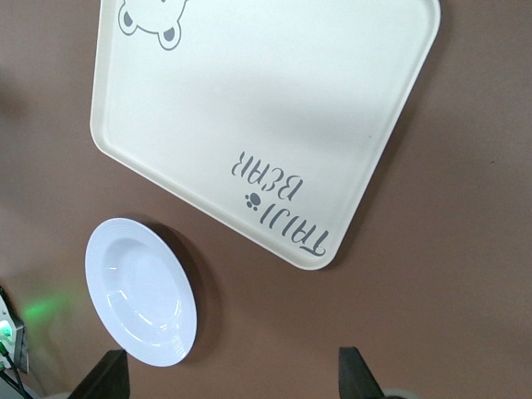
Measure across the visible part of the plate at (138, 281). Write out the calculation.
Actual size: about 21.5 cm
Edges: (105, 221), (176, 362)
Size in pixels = sqrt((176 - 105)^2 + (362 - 221)^2) = 158 px
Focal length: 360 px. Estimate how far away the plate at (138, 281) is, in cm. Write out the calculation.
Depth = focal length * actual size / size in pixels = 360 * 21.5 / 158 = 49.0 cm
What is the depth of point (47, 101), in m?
0.55
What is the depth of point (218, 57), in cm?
37.4
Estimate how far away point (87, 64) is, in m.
0.48
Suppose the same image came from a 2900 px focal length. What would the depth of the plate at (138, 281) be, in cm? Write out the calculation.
Depth = focal length * actual size / size in pixels = 2900 * 21.5 / 158 = 394.6 cm
